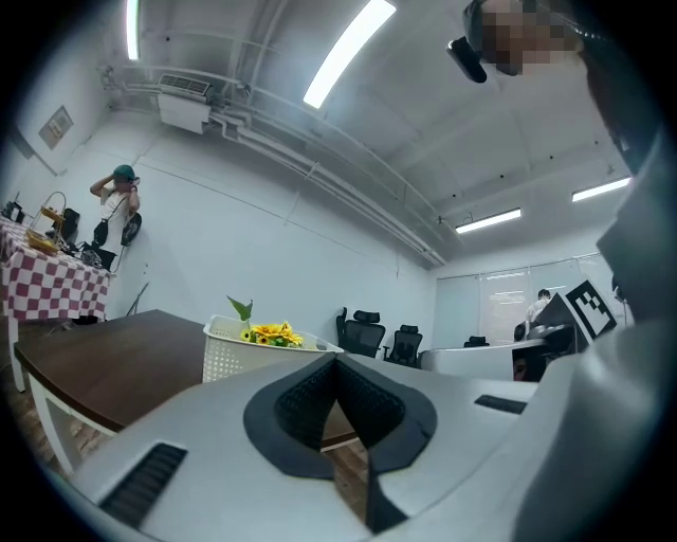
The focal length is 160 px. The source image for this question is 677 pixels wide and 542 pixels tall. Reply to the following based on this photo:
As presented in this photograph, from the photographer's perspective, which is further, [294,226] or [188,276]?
[294,226]

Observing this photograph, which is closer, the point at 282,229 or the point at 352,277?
the point at 282,229

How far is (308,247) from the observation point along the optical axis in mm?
2244

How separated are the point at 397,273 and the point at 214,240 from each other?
3.14m

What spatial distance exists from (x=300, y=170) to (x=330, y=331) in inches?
89.96

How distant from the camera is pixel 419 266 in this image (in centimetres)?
368.6

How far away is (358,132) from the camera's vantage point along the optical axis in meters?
2.06

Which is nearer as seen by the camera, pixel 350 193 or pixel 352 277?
pixel 350 193

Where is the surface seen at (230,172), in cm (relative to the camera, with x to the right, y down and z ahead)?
(-148.7, -137.2, 175.4)

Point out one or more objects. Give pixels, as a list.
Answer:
- framed notice [55,127]

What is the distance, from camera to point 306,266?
7.184 ft

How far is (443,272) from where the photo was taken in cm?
353.3

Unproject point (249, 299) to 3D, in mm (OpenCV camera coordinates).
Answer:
(-1059, 336, 1755)

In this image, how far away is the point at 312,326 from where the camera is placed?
2.10 m

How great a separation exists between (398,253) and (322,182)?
2146 mm

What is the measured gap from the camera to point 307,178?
2015 mm

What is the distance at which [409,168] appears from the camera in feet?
8.11

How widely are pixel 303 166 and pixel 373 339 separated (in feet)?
7.71
